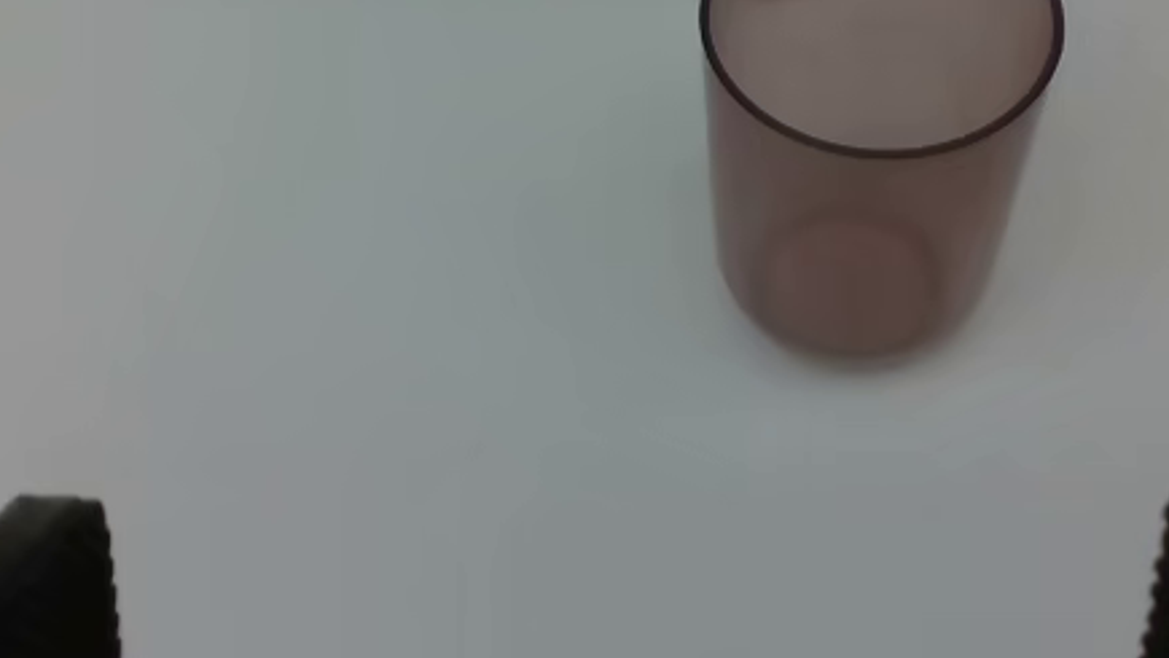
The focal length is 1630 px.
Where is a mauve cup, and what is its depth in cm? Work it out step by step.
Location: (880, 17)
Endpoints: (710, 120), (1035, 120)
Span in pixels = 1035 − 710 = 325 px
Real span ≈ 6.6 cm
Distance = focal length × real span / span in pixels = 1630 × 6.6 / 325 = 33.1 cm
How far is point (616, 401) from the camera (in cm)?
38.7
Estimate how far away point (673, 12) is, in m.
0.456
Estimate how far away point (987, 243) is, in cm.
34.9
